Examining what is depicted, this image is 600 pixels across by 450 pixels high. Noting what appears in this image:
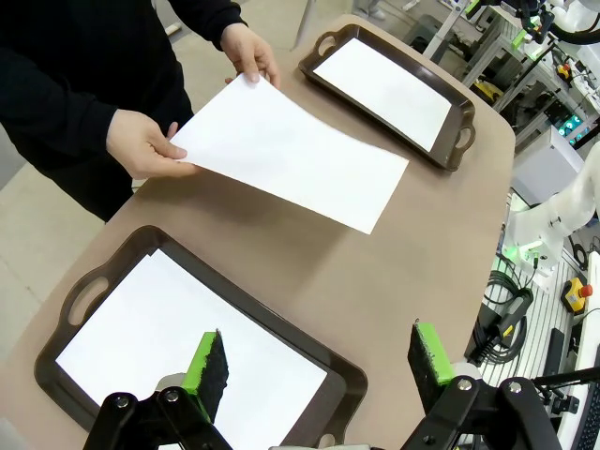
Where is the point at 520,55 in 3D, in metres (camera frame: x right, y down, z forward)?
(1.371, -1.062, 1.569)

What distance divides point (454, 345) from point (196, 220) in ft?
1.550

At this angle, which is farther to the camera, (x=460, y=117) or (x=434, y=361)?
(x=460, y=117)

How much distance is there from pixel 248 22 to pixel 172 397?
245.9cm

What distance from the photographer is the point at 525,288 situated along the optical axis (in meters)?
0.729

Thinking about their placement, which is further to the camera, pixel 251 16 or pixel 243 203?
pixel 251 16

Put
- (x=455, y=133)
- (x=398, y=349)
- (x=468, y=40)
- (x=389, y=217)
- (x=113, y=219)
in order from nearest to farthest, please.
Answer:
(x=113, y=219), (x=398, y=349), (x=389, y=217), (x=455, y=133), (x=468, y=40)

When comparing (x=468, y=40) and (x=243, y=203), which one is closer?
(x=243, y=203)

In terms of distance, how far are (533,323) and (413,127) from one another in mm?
636

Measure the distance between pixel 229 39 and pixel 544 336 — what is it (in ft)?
3.444

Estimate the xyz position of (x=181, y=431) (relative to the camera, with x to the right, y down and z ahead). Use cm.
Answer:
(-3.2, 5.6, 7.8)

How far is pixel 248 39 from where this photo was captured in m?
0.459

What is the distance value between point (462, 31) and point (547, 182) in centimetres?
180.5

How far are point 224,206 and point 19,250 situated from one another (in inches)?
52.32

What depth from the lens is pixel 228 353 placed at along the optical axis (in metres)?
0.425

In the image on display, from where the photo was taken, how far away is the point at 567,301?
2.637ft

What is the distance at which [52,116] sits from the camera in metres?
0.330

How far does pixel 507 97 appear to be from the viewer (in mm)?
1744

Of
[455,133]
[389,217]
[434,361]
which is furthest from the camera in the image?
[455,133]

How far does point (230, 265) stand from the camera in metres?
0.478

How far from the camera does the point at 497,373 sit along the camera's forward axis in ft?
2.184

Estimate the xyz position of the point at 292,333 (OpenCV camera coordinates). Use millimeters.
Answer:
(-7, 142, 444)

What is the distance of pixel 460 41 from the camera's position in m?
2.422
